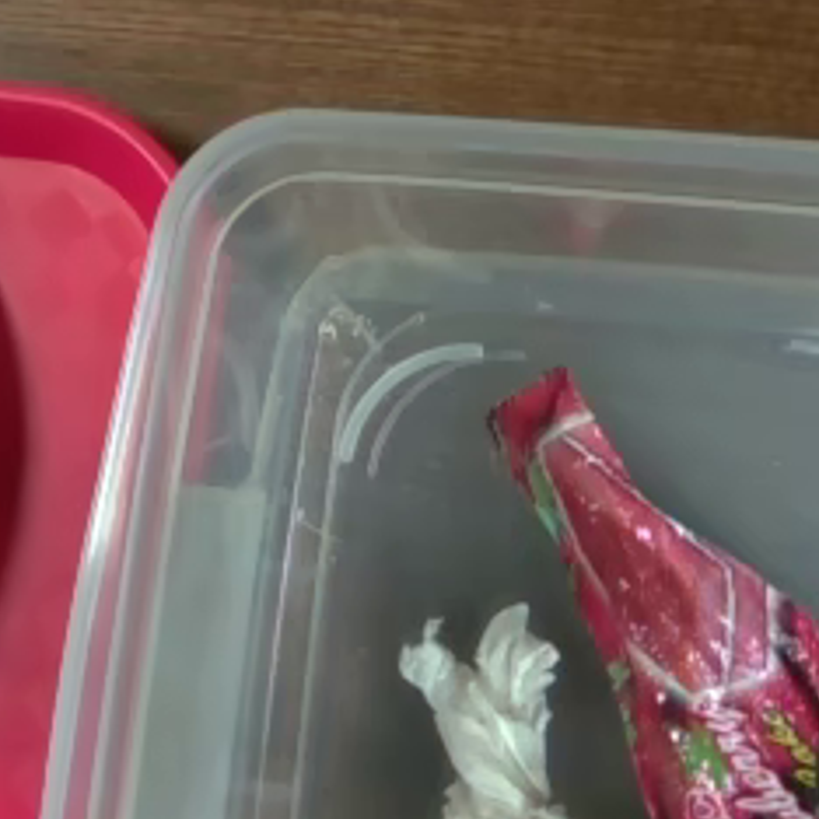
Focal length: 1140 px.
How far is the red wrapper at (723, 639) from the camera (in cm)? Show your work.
Physical size ≈ 3.8 cm
Edge pixels: (614, 681), (804, 609)
Size in the image = sqrt((804 - 614)^2 + (681 - 609)^2) = 203 px
Depth = focal length * physical size / size in the image = 1140 * 3.8 / 203 = 21.3 cm
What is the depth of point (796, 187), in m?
0.15
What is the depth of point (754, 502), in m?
0.23
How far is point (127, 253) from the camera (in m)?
0.26
